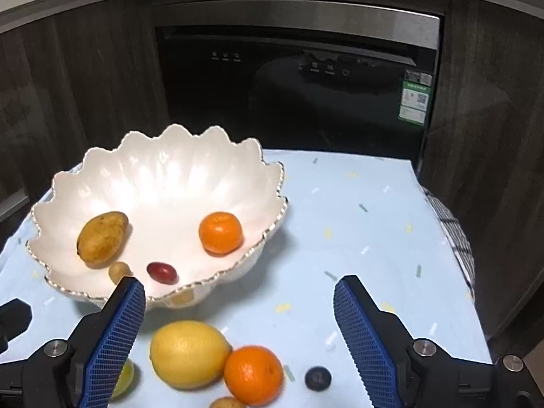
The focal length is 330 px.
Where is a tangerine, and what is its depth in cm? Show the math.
Location: (220, 233)
Edge pixels: (210, 213), (230, 253)
Apparent size = √((230 - 210)² + (253 - 213)²) = 45 px
Physical size ≈ 4.4 cm
Depth = focal length · physical size / apparent size = 330 · 4.4 / 45 = 32.3 cm
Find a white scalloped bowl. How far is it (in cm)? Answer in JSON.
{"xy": [175, 166], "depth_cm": 43.8}
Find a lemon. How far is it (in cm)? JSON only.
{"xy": [189, 353], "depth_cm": 21.4}
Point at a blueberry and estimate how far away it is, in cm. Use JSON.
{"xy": [317, 378], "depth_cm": 22.0}
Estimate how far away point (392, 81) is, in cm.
44.8
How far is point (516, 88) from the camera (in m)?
0.33
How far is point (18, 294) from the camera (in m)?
0.31
